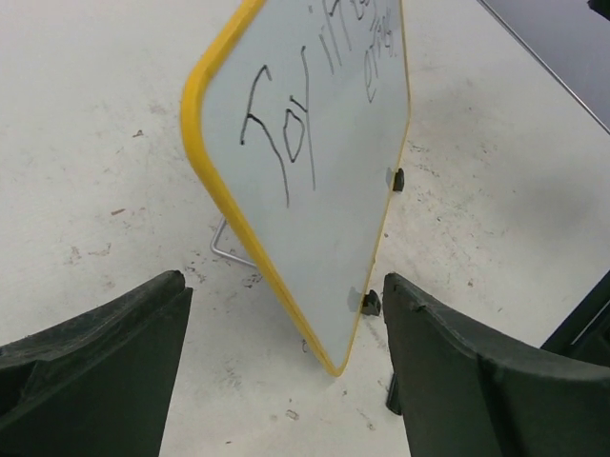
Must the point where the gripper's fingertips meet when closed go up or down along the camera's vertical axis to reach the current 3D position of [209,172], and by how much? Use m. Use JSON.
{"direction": "up", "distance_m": 0.040}

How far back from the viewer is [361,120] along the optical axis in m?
0.33

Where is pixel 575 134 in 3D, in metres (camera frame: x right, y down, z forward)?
(0.417, -0.145, 0.640)

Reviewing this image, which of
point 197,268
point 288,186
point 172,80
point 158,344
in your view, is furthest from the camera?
point 172,80

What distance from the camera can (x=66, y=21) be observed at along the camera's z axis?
1.491 ft

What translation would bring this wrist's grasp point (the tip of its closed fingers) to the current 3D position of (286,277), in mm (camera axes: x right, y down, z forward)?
(-2, 8, 75)

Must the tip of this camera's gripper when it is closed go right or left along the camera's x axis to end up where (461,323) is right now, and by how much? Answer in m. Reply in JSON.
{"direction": "right", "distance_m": 0.044}

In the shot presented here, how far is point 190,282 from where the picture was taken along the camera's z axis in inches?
14.44

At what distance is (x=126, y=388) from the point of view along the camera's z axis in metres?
0.10

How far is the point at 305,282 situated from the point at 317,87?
0.12 meters

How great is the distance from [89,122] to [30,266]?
15.7cm

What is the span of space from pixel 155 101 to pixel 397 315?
0.40 m

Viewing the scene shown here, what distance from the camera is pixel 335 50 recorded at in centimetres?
26.4

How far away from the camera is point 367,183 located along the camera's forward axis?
369 mm

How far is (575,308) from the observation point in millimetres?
485

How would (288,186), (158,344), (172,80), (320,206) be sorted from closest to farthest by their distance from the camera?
(158,344)
(288,186)
(320,206)
(172,80)

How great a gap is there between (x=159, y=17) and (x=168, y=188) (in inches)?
9.56

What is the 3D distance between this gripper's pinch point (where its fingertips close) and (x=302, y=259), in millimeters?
95

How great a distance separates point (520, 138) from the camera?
1.954 ft

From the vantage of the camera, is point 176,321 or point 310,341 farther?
point 310,341

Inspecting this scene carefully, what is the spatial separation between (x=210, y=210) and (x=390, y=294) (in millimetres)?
296

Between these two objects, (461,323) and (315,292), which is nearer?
(461,323)

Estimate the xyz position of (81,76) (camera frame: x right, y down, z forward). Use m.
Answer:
(-0.236, -0.160, 0.429)

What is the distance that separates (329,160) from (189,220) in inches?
7.04

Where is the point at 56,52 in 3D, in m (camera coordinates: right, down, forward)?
(-0.265, -0.187, 0.432)

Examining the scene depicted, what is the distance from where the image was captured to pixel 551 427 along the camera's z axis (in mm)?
53

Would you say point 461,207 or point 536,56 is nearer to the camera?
point 461,207
